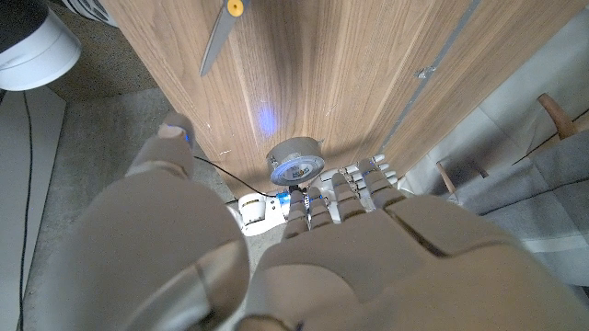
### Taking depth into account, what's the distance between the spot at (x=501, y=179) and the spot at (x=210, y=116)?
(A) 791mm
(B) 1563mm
(A)

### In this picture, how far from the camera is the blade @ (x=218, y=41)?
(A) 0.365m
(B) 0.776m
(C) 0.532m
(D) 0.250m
(D)

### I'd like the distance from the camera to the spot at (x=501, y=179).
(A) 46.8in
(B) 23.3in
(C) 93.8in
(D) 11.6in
(B)

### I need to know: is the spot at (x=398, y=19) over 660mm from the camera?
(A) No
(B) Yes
(A)

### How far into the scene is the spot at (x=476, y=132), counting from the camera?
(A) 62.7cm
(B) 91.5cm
(A)

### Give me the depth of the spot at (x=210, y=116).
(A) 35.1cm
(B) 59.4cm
(A)

